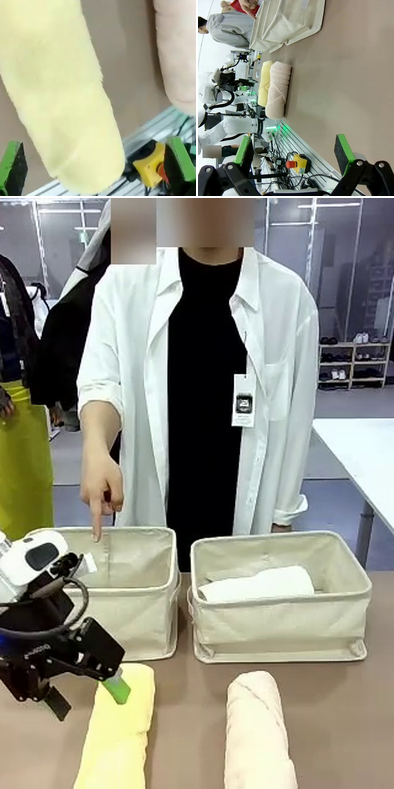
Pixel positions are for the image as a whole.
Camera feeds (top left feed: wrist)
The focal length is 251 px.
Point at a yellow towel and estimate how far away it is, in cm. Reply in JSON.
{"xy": [42, 64], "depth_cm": 17.1}
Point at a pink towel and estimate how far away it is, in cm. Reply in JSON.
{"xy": [188, 22], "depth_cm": 25.0}
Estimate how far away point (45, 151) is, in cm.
20.0
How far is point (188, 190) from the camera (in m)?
0.103
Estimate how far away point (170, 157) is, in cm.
12.8
